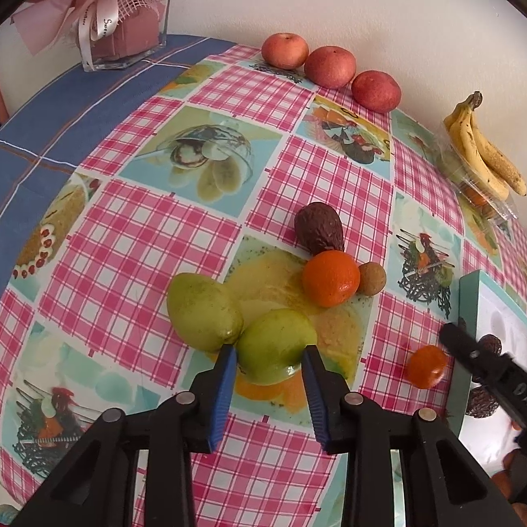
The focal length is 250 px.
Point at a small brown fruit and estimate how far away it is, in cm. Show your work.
Position in the image: (373, 275)
Edge pixels: (371, 296), (373, 262)
Size in the image = sqrt((373 - 371)^2 + (296 - 262)^2) = 34 px
True size ≈ 2.5 cm
Depth = focal length * true size / size in the image = 250 * 2.5 / 34 = 18.4 cm
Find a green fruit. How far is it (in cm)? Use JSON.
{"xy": [204, 313], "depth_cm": 12.0}
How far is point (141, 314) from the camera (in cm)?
14.7
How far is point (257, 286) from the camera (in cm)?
17.1
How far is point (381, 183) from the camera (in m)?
0.229
